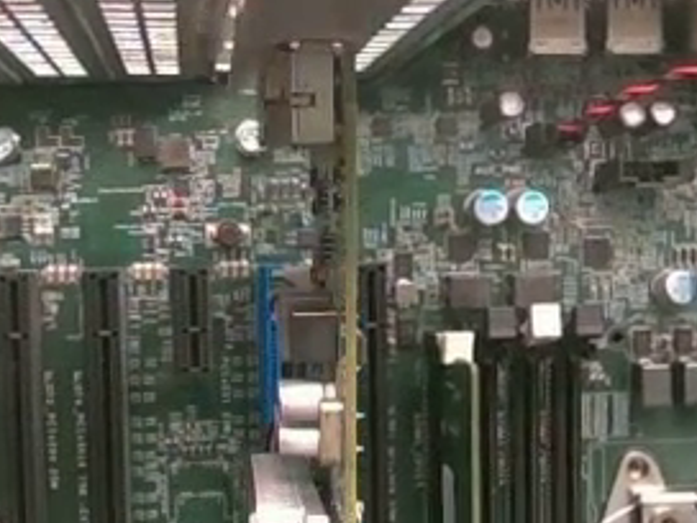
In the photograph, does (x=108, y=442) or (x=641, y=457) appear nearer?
(x=108, y=442)

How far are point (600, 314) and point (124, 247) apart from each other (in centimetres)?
11.0

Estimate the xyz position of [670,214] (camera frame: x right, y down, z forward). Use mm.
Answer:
(77, -11, 255)

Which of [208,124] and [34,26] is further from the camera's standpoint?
[208,124]

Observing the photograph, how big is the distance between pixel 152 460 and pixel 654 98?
146 mm

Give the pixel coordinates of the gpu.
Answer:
(306, 411)

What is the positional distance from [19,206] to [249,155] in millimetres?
56

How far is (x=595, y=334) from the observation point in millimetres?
232

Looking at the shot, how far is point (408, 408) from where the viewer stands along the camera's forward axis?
0.808ft

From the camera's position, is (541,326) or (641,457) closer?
(541,326)

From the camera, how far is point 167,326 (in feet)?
0.78

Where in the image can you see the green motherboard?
(142, 314)

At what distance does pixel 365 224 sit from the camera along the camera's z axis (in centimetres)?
24.3

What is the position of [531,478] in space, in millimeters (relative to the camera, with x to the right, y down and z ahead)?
(44, 52, 249)

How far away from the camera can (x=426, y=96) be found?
24.4 cm

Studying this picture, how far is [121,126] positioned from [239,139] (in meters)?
0.03

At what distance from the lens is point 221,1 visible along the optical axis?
0.15 metres

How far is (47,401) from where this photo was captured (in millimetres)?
233

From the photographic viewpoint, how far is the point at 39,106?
23.1 centimetres
